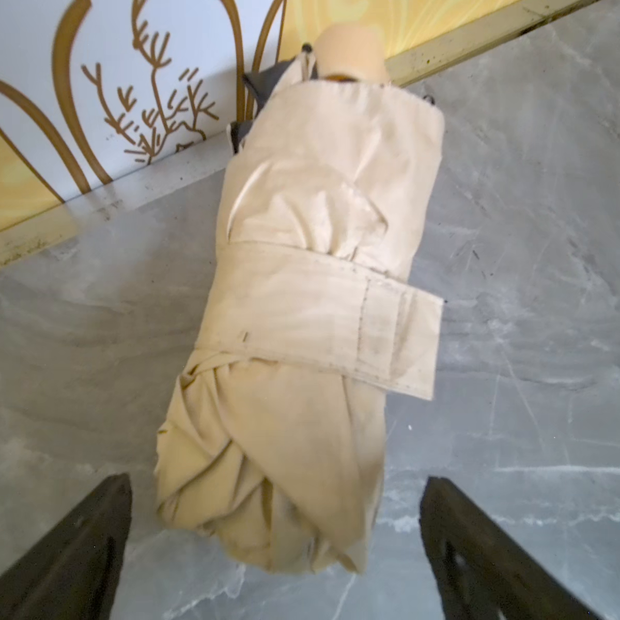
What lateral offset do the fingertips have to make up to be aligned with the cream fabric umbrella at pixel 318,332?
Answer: right: 0.012 metres
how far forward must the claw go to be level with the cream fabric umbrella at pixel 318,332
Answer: 0.016 metres
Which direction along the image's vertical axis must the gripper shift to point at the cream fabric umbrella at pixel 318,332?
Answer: up
